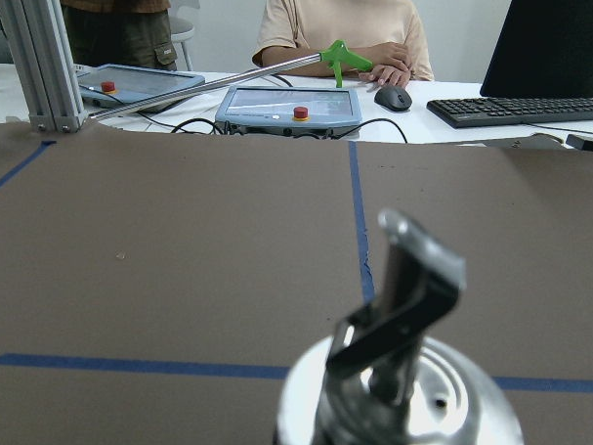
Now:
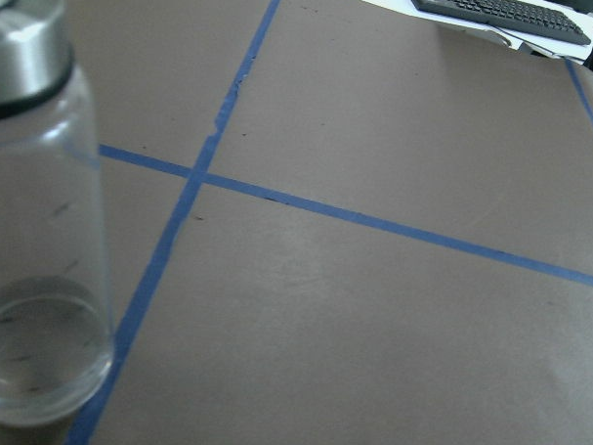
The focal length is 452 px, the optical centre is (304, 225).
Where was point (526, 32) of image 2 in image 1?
[561, 121]
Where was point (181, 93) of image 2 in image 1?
[321, 287]
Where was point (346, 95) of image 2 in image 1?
[463, 245]
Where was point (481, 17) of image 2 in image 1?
[514, 119]
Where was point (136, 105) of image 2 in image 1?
[289, 312]
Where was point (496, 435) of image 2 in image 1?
out of view
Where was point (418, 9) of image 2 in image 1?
[456, 128]
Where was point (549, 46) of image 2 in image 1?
[590, 128]
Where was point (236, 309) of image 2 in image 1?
out of view
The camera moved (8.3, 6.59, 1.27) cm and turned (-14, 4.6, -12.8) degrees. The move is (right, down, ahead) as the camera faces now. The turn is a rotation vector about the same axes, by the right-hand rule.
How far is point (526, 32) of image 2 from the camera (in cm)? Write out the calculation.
Match in image 1: (561, 121)
Lens distortion: small
Corrected for the turn = (561, 121) rotated by (14, -4.6, 12.8) degrees = (561, 64)
Shift in x = 561 - 526 = 35 px
Pixels from centre = 561 - 304 = 257 px
Depth = (focal length × move right - pixels from centre × move ahead) / shift = (452 × 8.3 - 257 × 1.27) / 35 = (3751.6 - 326.39) / 35 = 3425.21 / 35 = 97.9 cm
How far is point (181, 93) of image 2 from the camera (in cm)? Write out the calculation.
Match in image 1: (321, 287)
Lens distortion: small
Corrected for the turn = (321, 287) rotated by (14, -4.6, 12.8) degrees = (283, 175)
Shift in x = 283 - 181 = 102 px
Pixels from centre = 283 - 304 = -21 px
Depth = (focal length × move right - pixels from centre × move ahead) / shift = (452 × 8.3 - (-21) × 1.27) / 102 = (3751.6 - (-26.67)) / 102 = 3778.27 / 102 = 37.0 cm
